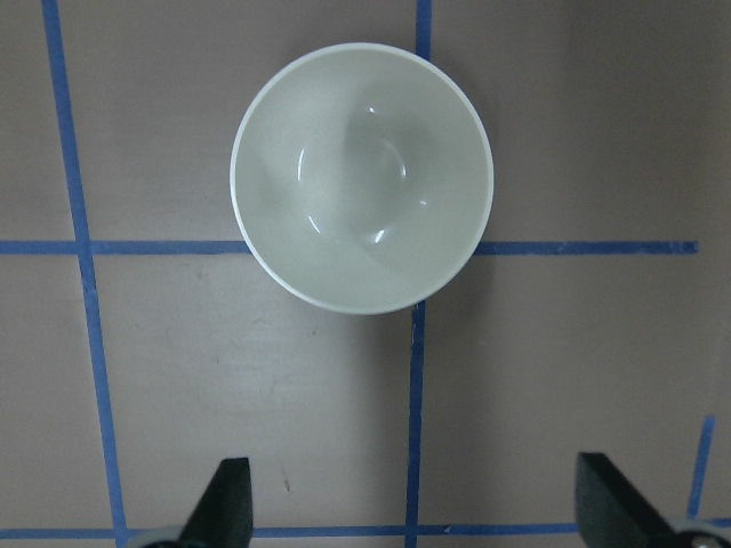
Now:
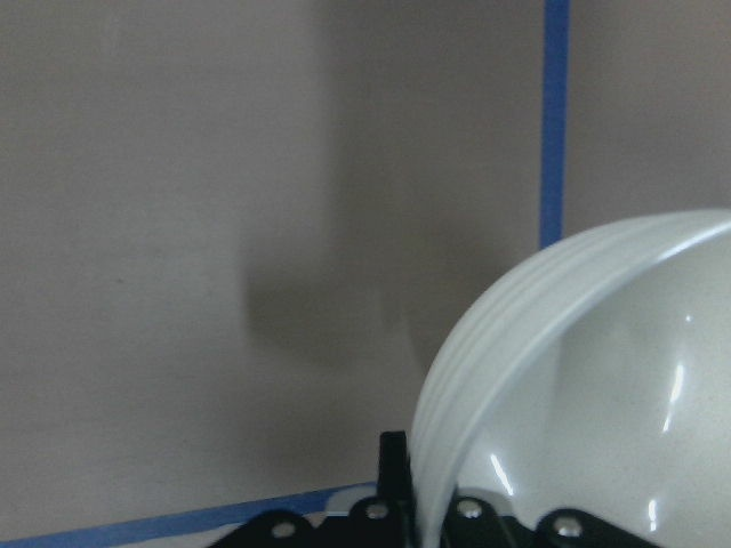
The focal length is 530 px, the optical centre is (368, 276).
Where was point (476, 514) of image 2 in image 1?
on the gripper
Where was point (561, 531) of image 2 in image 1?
on the gripper
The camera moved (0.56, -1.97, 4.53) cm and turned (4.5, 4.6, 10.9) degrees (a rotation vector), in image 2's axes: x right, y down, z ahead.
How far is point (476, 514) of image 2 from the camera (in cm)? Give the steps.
In image 1: it moves with the camera, so can't triangulate
Depth by eye ≈ 11.1 cm
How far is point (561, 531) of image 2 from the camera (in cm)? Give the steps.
In image 1: it moves with the camera, so can't triangulate
Depth by eye ≈ 10.2 cm
